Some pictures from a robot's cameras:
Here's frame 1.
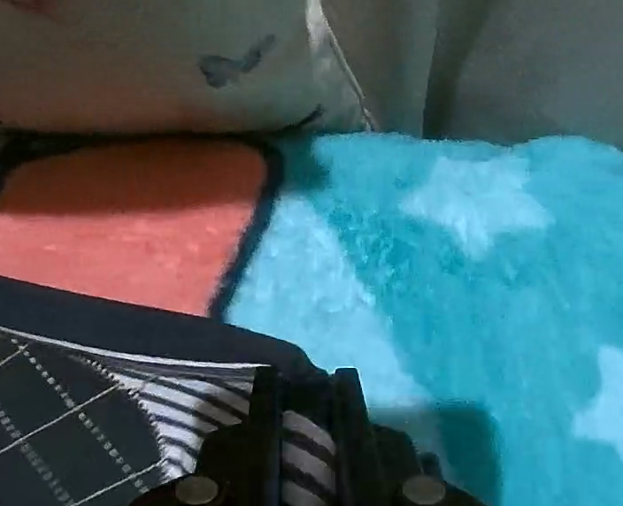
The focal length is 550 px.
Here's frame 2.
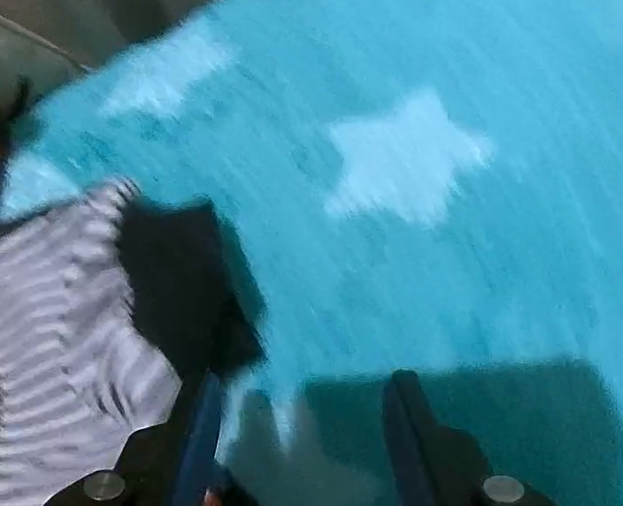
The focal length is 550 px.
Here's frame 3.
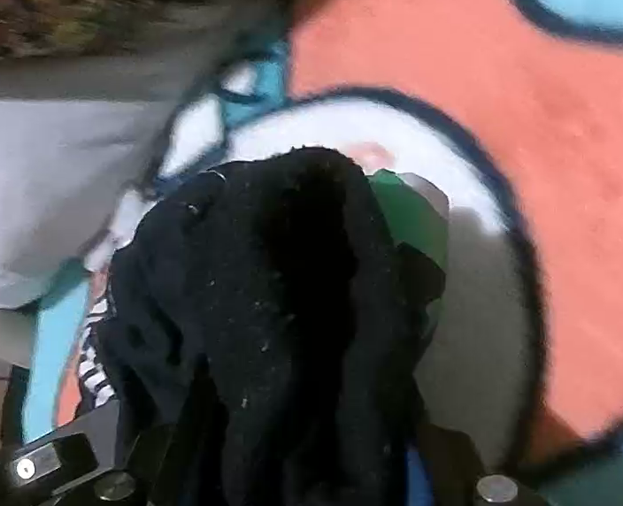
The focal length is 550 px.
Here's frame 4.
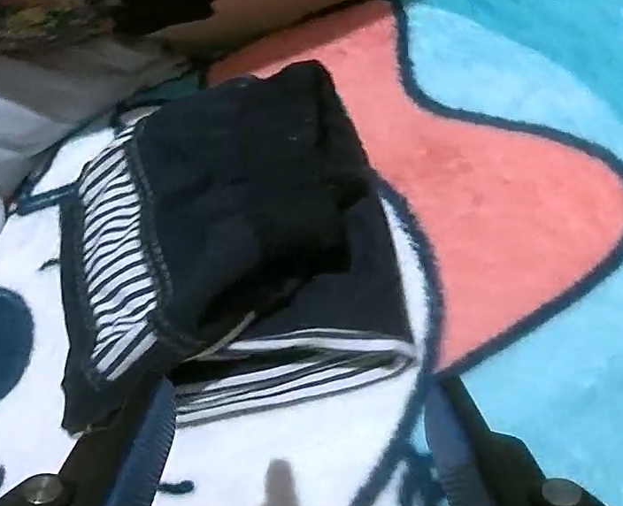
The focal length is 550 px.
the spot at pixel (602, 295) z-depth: 20.3 cm
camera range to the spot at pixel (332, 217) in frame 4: 20.6 cm
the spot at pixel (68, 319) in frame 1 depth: 14.2 cm
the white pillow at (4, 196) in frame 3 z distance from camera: 34.3 cm
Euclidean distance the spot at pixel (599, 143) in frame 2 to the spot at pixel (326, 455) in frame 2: 12.8 cm
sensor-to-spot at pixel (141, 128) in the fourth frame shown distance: 24.8 cm
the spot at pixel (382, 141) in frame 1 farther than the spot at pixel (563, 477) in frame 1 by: 7.0 cm
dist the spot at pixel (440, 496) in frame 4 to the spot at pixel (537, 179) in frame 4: 15.0 cm
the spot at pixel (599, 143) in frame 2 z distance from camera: 15.8 cm
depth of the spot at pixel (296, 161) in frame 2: 17.9 cm
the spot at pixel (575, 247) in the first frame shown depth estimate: 20.4 cm
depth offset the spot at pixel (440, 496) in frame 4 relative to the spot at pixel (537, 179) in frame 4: -6.0 cm
